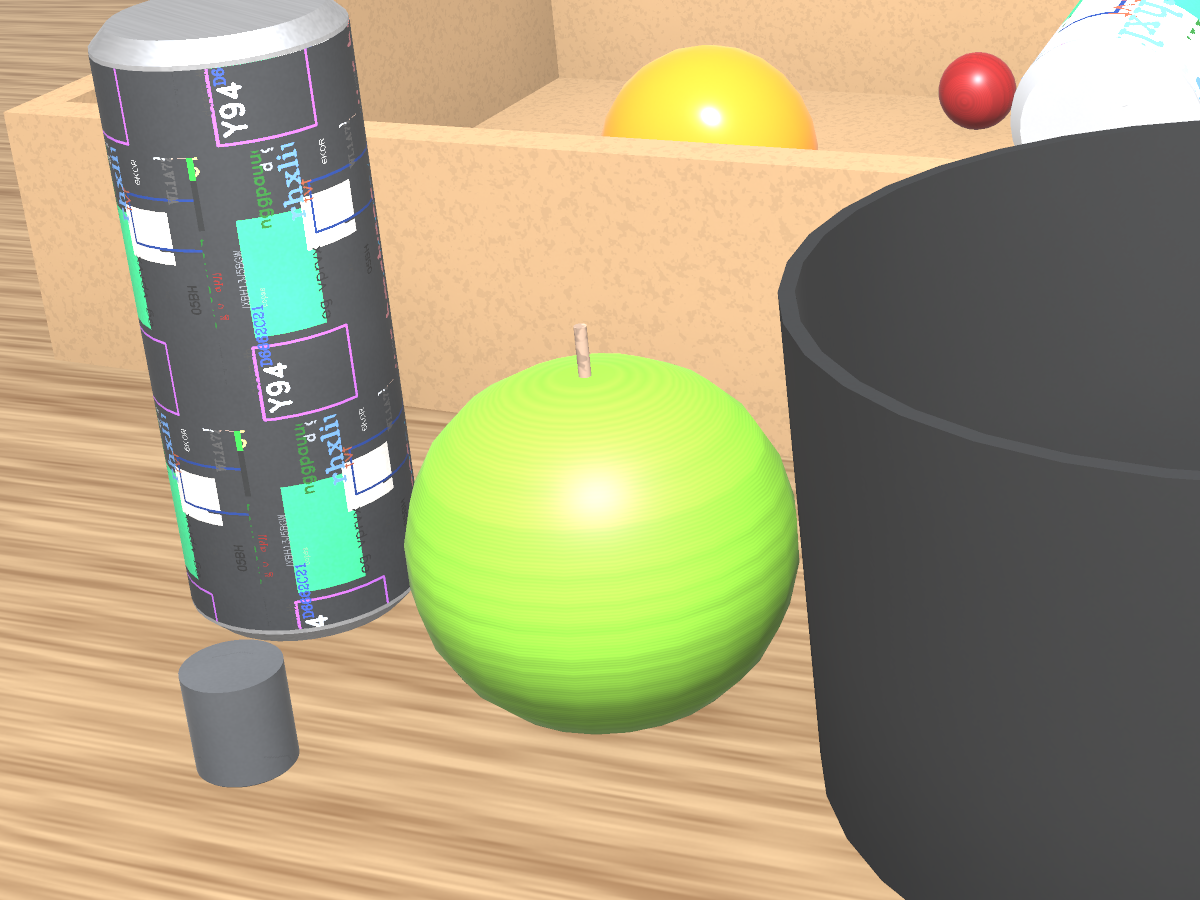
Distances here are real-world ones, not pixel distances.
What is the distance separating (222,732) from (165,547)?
0.376 feet

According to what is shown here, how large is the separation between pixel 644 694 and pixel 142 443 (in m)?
0.228

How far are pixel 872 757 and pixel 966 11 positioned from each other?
46.5 centimetres

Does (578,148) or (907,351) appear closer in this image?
(907,351)

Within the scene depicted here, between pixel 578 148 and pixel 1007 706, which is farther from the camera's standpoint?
pixel 578 148

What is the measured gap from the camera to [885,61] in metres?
0.816

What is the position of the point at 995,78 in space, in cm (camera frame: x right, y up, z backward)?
(13.2, 12.4, -75.7)

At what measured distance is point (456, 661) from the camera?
43.1 cm

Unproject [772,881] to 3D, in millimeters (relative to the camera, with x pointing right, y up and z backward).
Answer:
(30, -76, -398)

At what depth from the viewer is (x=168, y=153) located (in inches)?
17.54

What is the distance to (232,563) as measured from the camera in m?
0.485

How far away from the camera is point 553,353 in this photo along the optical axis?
0.577m

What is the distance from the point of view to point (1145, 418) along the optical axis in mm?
483

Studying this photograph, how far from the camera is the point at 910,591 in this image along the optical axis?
356 mm

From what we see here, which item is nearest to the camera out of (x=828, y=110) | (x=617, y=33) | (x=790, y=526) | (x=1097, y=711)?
(x=1097, y=711)

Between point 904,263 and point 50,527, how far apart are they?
23.3cm

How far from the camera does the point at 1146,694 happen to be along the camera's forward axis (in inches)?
13.11
